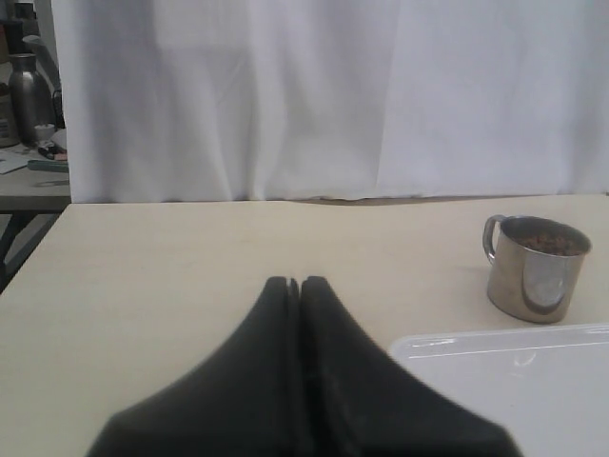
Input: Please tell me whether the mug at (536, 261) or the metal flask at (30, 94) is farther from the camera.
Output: the metal flask
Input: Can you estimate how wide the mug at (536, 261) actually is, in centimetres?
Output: 10 centimetres
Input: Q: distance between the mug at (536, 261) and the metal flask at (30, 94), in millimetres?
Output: 901 millimetres
